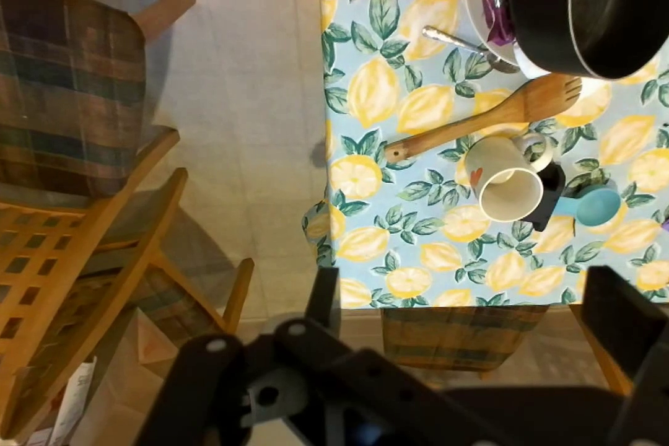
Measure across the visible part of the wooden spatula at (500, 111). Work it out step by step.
True size ≈ 27.0 cm
Endpoints: (385, 150), (582, 84)
Size in pixels = √((582 - 385)² + (150 - 84)²) = 208 px
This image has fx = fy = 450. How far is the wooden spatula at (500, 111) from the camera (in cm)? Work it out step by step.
Distance from the camera = focal length · true size / size in pixels = 450 · 27.0 / 208 = 58.4 cm
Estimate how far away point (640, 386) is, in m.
0.087
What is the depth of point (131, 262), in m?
1.121
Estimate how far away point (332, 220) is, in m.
0.721
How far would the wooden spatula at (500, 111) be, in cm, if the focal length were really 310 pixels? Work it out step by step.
Distance from the camera = focal length · true size / size in pixels = 310 · 27.0 / 208 = 40.2 cm
